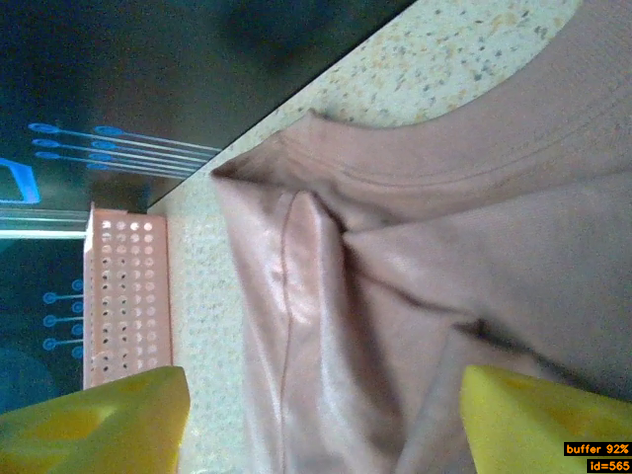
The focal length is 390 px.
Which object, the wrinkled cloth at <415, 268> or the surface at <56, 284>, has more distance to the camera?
surface at <56, 284>

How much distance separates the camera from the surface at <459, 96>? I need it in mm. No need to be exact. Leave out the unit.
128

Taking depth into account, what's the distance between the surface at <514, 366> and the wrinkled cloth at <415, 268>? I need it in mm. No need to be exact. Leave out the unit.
48

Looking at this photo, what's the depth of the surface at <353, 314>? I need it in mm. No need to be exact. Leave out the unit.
164

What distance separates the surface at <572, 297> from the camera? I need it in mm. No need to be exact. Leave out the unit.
99

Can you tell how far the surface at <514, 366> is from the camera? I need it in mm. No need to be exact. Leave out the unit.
108

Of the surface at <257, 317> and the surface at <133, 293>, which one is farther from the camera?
surface at <133, 293>

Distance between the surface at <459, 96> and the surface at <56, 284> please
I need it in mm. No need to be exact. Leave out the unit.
696

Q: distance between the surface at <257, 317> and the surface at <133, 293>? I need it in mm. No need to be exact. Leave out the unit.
272

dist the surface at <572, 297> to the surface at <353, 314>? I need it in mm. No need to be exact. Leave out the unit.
84

